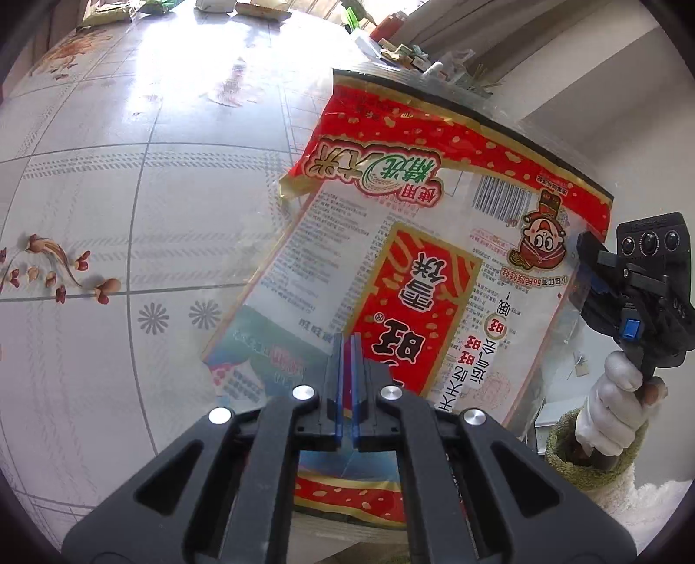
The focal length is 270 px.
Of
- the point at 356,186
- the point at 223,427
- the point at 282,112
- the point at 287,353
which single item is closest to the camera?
the point at 223,427

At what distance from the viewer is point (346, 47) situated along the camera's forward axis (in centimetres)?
36.7

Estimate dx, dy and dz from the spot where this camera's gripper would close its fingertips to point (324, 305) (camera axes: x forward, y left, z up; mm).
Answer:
(3, 13, 20)

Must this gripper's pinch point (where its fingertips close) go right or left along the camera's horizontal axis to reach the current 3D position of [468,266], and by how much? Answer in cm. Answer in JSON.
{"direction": "right", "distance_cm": 6.2}

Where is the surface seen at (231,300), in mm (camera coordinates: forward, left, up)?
(120, 57, -11)

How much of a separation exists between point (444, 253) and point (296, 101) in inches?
7.76

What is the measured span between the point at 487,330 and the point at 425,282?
1.67 inches

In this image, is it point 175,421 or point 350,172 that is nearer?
point 175,421

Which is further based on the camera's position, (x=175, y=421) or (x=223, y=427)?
(x=175, y=421)

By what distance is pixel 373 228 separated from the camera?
0.458ft

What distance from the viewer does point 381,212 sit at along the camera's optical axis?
0.461 ft

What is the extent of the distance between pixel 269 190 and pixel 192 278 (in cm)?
7.5

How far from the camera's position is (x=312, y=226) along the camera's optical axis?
14.4 cm

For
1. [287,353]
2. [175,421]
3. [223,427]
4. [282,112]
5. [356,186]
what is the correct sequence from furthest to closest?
[282,112], [356,186], [287,353], [175,421], [223,427]

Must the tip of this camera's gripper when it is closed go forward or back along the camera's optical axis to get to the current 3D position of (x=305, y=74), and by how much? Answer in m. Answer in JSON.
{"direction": "forward", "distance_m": 0.109}

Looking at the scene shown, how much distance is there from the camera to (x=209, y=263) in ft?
0.394

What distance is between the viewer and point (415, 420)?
0.064 m

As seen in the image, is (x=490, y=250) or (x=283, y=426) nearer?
(x=283, y=426)

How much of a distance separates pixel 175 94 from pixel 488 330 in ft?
0.886

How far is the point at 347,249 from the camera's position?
0.456ft

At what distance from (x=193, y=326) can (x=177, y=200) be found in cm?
7.0

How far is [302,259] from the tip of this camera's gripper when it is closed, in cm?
5.1

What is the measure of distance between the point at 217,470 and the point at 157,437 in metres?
0.063

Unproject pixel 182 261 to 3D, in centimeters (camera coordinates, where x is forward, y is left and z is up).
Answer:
(11.2, 8.2, 0.8)

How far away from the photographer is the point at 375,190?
14.3cm

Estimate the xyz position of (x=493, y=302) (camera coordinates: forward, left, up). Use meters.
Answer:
(0.126, -0.075, -0.013)

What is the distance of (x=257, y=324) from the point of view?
0.404 ft
